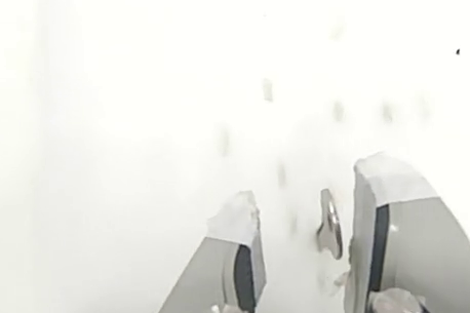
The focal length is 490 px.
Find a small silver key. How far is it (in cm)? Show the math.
Pixel: (330, 228)
Edge pixels: (329, 189), (329, 251)
Size in pixels = 251 - 189 = 62 px
Real size ≈ 2.0 cm
Depth = focal length * real size / size in pixels = 490 * 2.0 / 62 = 15.8 cm
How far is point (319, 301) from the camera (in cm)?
15.0
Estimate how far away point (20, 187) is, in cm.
15.2
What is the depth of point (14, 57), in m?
0.161
